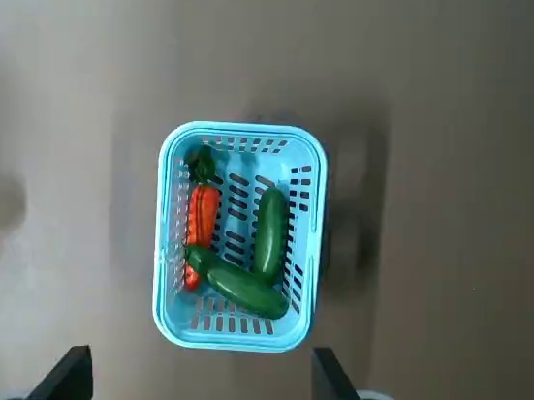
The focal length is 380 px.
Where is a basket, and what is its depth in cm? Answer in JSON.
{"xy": [167, 321], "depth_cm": 46.3}
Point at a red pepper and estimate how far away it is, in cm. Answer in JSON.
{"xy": [202, 218], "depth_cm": 55.9}
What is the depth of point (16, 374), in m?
0.631
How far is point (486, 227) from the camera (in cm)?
59.7
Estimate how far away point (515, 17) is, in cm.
56.6
